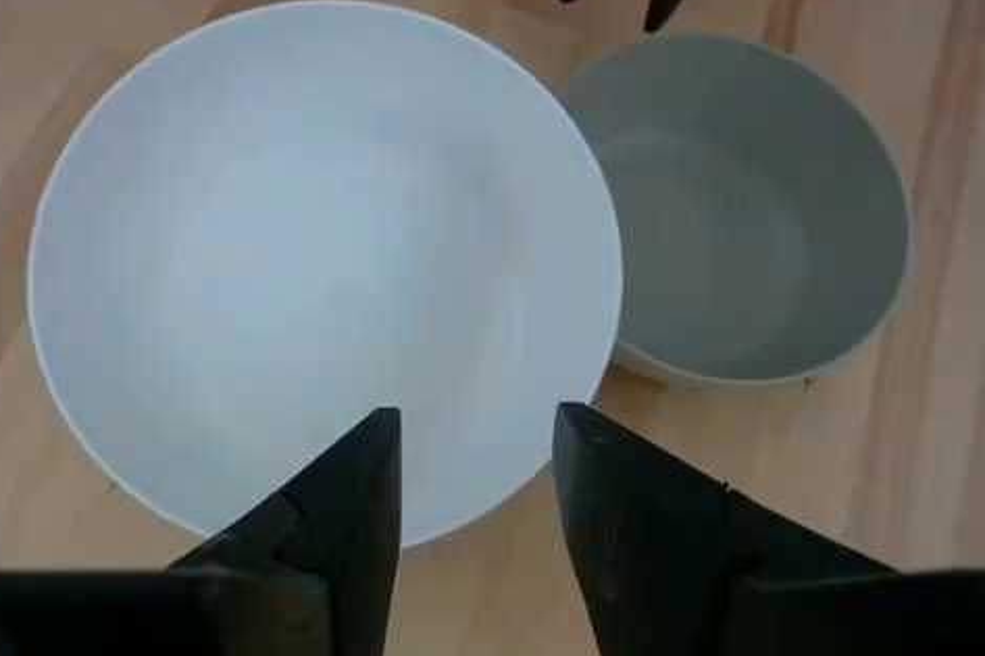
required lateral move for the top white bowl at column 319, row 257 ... left
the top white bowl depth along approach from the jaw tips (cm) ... 14.6
